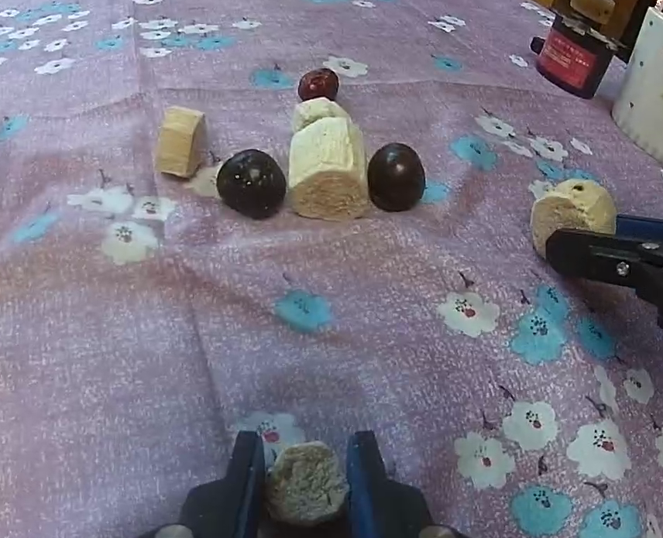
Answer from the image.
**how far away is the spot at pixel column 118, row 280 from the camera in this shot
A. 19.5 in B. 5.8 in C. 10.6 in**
B

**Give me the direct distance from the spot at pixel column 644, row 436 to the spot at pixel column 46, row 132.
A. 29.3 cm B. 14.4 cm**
A

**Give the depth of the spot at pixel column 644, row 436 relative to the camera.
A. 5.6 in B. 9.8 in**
A

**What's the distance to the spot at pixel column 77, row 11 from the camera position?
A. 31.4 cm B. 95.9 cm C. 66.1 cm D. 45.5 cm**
A

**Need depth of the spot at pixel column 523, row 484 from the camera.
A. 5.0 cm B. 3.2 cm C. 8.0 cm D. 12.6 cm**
D

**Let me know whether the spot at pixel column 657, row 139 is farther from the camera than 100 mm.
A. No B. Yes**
B

